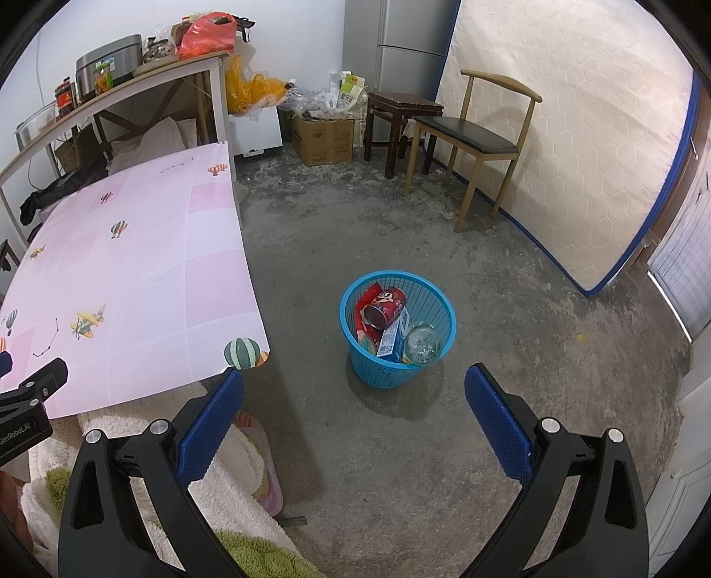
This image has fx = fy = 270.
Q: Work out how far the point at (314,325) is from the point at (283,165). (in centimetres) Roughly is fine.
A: roughly 114 centimetres
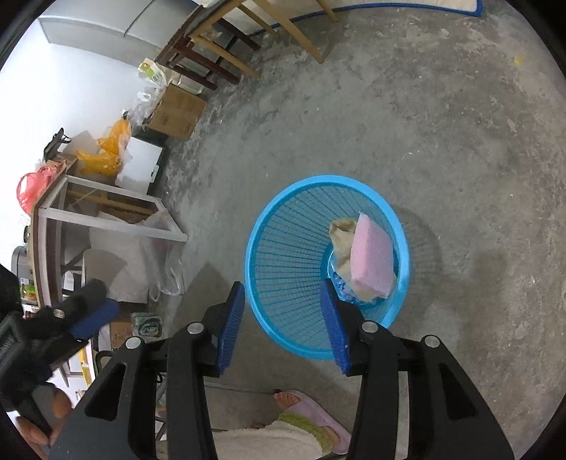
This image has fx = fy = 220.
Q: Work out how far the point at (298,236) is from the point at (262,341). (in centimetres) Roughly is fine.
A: roughly 37 centimetres
